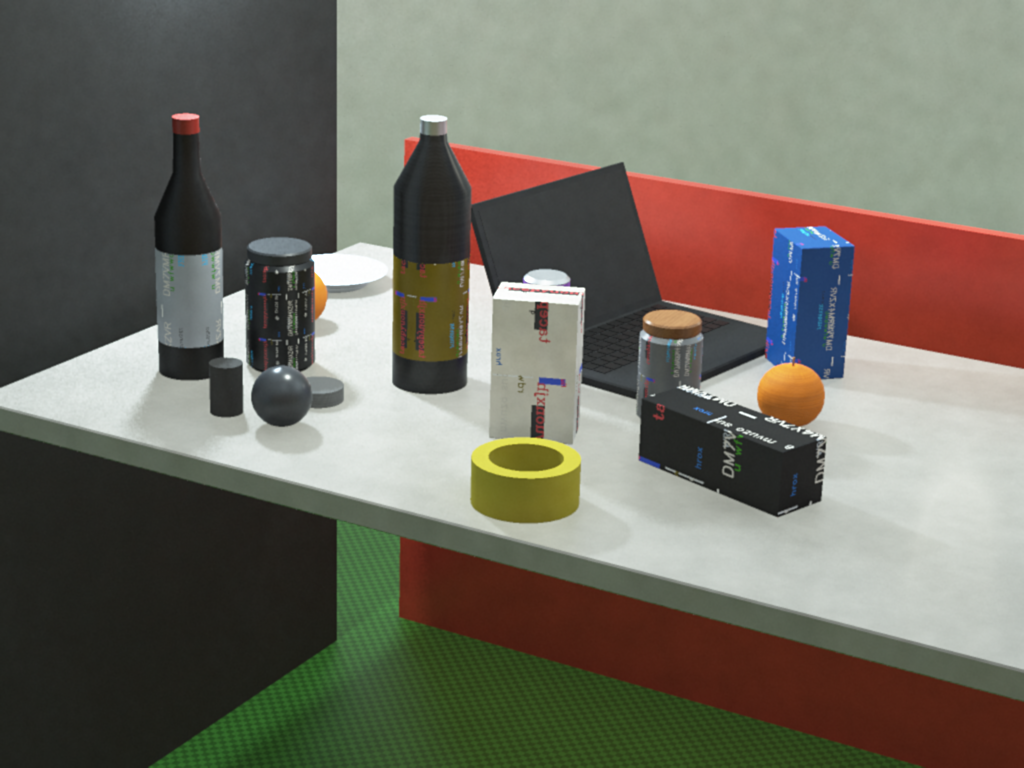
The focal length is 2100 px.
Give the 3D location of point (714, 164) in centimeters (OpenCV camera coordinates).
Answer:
(50.1, -54.3, 519.7)

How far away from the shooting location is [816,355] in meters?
2.475

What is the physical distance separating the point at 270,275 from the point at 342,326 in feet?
0.776

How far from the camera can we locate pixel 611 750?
294.1cm

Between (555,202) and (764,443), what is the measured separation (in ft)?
2.026

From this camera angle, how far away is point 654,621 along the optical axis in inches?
121.20

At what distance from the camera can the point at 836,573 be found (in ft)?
6.469

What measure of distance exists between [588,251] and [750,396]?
0.328 meters

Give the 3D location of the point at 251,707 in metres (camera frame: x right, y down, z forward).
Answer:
(-0.375, 0.466, 3.028)

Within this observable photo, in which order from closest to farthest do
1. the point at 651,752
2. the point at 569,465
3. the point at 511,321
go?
the point at 569,465 < the point at 511,321 < the point at 651,752

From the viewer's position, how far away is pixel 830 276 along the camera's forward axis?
96.24 inches

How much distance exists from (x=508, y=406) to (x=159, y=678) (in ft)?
2.752

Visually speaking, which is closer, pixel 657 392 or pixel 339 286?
pixel 657 392

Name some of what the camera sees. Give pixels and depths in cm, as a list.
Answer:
- box (536, 362): 224.0 cm
- cap (326, 391): 234.9 cm

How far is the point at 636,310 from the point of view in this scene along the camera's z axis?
2683 mm

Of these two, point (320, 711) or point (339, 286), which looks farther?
point (320, 711)

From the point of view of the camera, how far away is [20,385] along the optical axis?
239.1 cm

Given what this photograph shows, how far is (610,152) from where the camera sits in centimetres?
511.3
